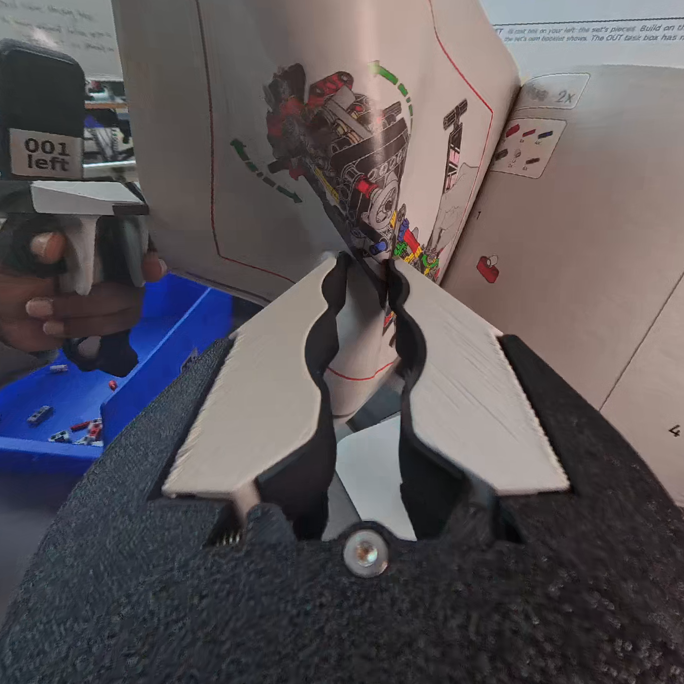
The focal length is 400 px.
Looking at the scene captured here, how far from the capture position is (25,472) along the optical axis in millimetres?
416

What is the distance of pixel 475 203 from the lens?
21.7cm

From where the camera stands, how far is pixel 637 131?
0.511ft

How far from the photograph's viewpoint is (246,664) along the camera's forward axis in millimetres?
48

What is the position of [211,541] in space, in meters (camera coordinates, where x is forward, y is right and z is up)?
(0.062, -0.018, -0.028)

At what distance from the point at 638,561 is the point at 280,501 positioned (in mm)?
54

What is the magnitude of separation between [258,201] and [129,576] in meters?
0.130

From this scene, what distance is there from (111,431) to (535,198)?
0.373 metres

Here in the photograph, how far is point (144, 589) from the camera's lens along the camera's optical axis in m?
0.054

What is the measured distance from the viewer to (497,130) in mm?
200

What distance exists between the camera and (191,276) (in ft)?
0.666

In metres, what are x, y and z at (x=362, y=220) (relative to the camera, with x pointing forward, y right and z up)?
(0.127, 0.007, 0.041)

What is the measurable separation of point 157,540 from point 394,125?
0.120 metres

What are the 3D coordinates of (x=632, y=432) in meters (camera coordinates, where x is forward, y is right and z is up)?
(0.174, 0.131, -0.039)

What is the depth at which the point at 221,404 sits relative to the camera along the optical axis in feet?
0.268

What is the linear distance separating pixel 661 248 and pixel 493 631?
0.178 meters

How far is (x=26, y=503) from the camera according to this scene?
396mm
